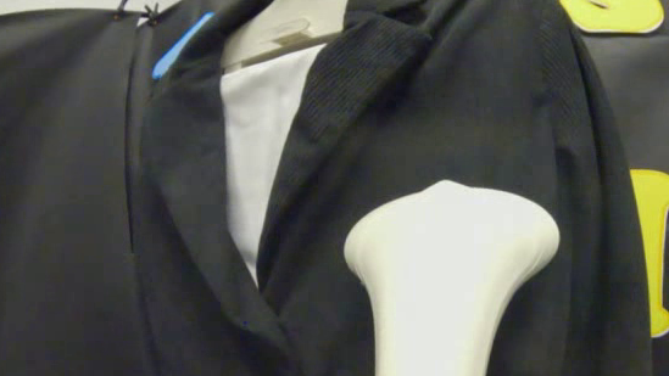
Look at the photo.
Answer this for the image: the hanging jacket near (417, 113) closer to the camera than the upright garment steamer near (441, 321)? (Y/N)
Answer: N
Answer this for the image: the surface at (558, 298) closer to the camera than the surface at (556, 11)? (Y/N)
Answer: Y
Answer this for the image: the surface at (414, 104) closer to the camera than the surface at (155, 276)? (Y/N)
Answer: Y
